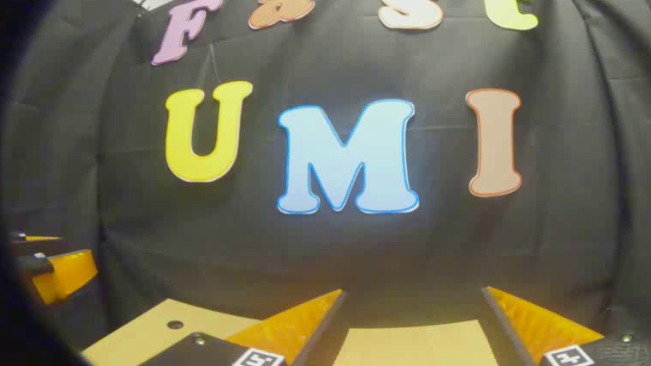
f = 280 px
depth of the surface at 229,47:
79.9 cm
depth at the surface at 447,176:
61.4 cm
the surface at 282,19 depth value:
78.5 cm
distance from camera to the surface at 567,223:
49.4 cm
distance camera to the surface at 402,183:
63.1 cm
